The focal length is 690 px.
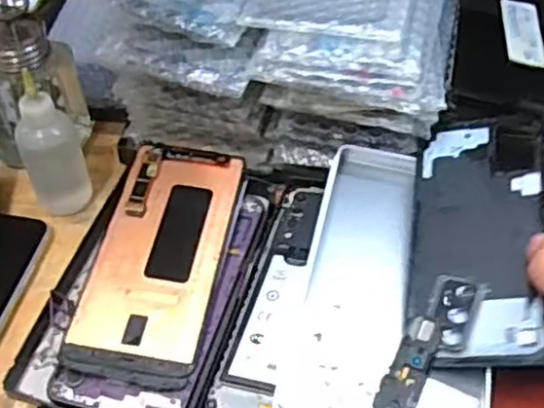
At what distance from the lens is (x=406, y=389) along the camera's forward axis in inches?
13.21

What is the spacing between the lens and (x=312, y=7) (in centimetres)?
39.1

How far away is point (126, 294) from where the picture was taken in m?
0.384

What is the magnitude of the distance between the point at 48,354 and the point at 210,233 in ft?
0.370

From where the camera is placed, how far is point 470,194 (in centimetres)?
39.6

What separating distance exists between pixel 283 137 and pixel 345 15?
92 mm

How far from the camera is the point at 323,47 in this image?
383 mm

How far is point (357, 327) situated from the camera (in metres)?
0.365

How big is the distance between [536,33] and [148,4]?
0.250 m

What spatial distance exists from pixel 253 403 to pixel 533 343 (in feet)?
0.458

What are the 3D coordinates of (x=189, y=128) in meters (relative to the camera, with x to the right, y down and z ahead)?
(-0.054, -0.050, 0.454)

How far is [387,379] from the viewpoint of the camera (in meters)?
0.343

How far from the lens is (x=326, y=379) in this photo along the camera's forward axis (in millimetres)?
345

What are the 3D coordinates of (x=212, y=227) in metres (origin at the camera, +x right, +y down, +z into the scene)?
(-0.036, 0.014, 0.416)

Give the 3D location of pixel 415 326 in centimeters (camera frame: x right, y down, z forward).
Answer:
(7.3, 6.2, 35.0)

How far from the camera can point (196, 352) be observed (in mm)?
366

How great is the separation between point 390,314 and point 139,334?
0.441 feet
